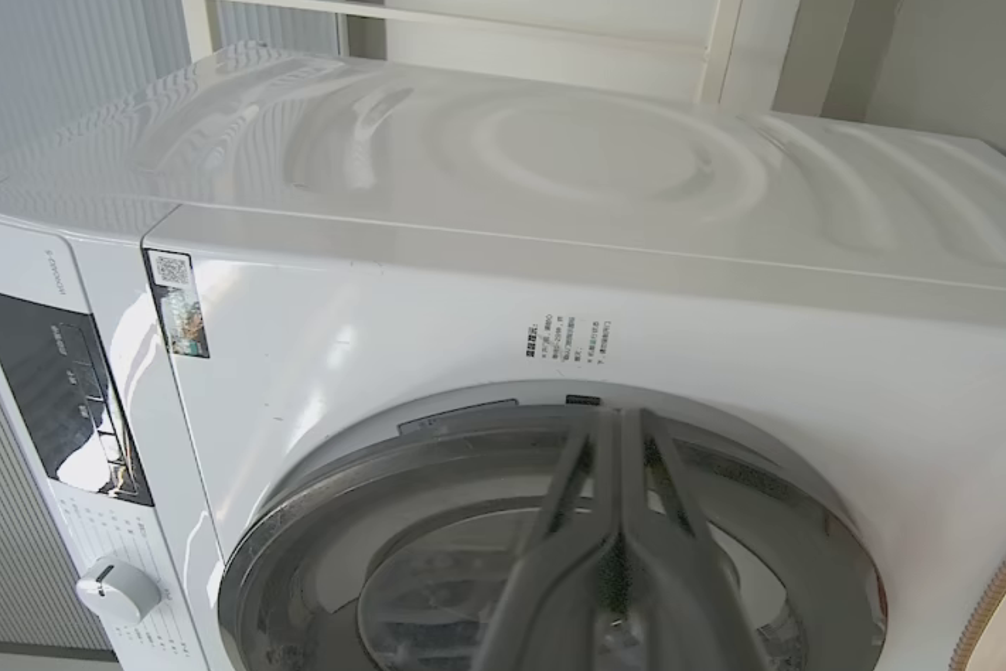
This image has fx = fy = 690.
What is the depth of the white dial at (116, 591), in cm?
54.4
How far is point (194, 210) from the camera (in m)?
0.417
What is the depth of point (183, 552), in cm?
52.4
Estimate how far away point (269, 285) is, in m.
0.395
